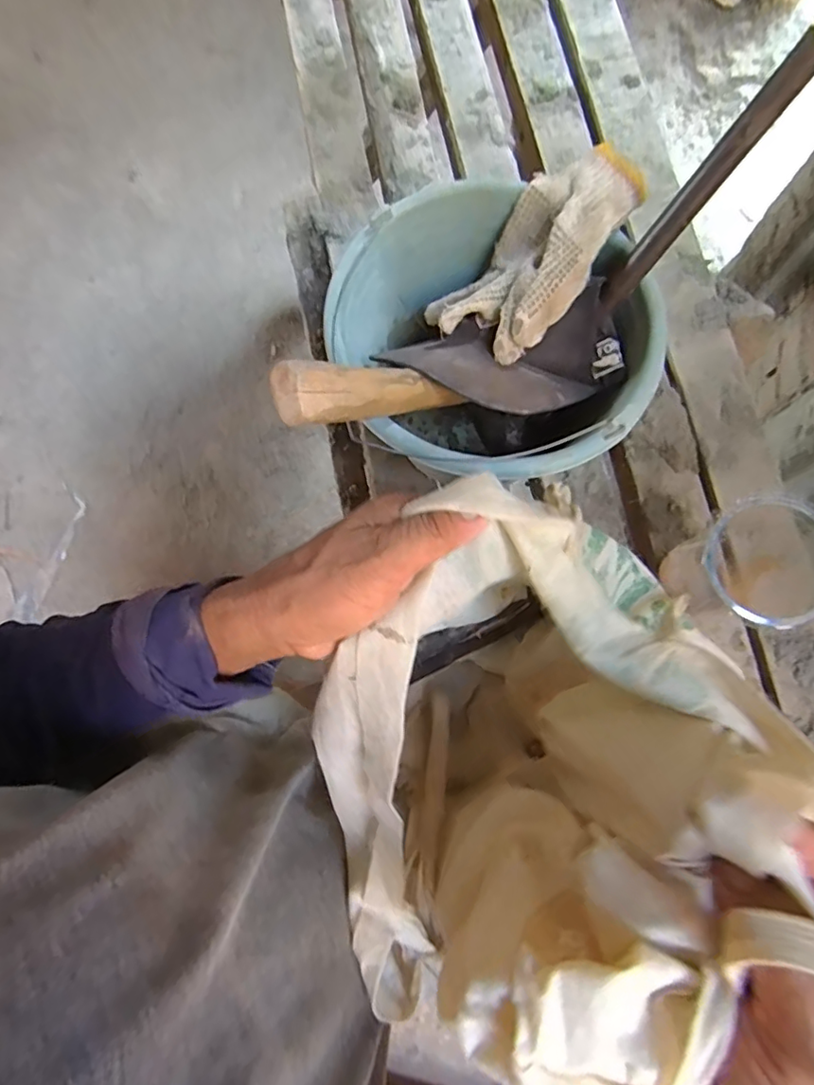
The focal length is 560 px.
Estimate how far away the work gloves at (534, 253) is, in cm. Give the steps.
Opposite edges: (605, 142), (447, 335)
Physical span ≈ 19.2 cm
Span in pixels = sqrt((605 - 447)^2 + (335 - 142)^2) = 249 px
Distance from the camera = focal length * physical span / span in pixels = 560 * 19.2 / 249 = 43.2 cm
